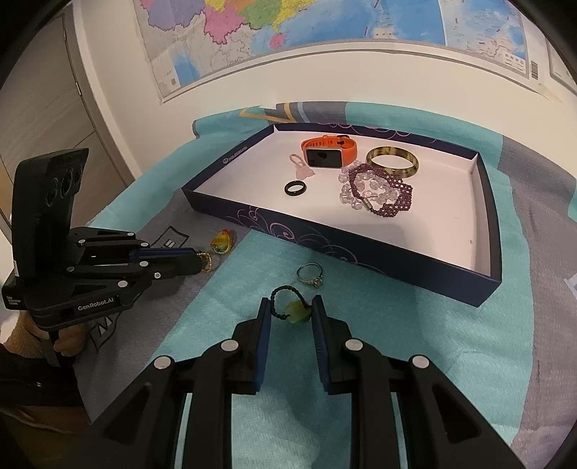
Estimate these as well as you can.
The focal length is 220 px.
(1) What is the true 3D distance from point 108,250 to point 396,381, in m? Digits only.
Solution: 0.213
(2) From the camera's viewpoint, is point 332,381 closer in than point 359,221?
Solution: Yes.
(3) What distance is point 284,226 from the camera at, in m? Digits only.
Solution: 0.163
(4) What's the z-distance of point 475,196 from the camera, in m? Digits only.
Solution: 0.162
